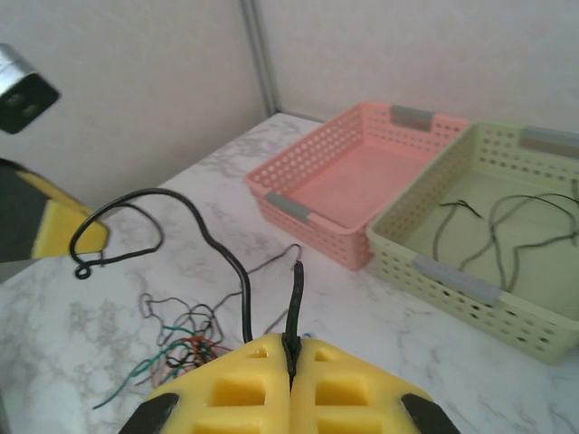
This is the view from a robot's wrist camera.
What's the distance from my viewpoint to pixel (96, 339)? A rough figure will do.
Roughly 46 centimetres from the viewpoint.
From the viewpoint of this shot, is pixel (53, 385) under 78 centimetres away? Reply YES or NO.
YES.
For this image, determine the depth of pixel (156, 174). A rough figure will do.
78 centimetres, roughly.
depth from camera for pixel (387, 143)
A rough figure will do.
Depth: 65 centimetres.
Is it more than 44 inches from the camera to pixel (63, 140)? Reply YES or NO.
NO.
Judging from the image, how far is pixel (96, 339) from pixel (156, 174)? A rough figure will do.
About 41 centimetres apart.
